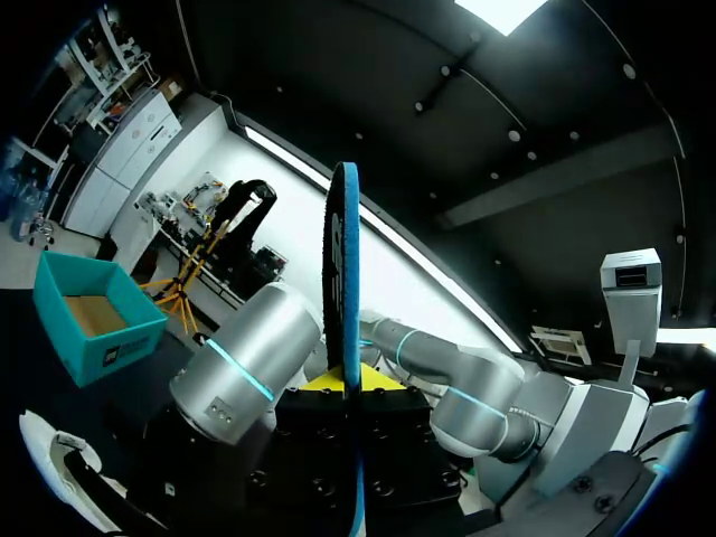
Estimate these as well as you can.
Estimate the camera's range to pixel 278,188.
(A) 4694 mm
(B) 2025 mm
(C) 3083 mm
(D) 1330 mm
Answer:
C
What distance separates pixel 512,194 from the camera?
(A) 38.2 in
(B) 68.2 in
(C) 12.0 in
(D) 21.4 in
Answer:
B
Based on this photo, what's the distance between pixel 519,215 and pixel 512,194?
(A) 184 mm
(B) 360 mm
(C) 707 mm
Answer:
C
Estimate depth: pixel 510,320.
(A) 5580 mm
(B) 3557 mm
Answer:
B
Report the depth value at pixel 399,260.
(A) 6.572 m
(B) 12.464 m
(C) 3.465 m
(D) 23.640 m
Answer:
C
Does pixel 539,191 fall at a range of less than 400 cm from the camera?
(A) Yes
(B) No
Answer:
A
